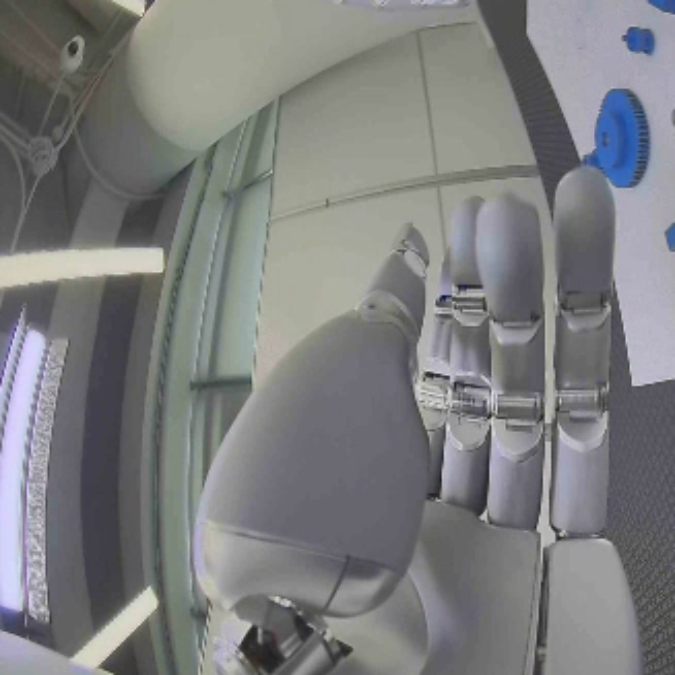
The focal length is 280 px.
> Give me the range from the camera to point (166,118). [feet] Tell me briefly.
4.5 ft from the camera.
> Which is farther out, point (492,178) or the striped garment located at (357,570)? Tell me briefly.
I can't find the striped garment in this picture.
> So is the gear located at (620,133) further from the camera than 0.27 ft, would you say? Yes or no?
yes
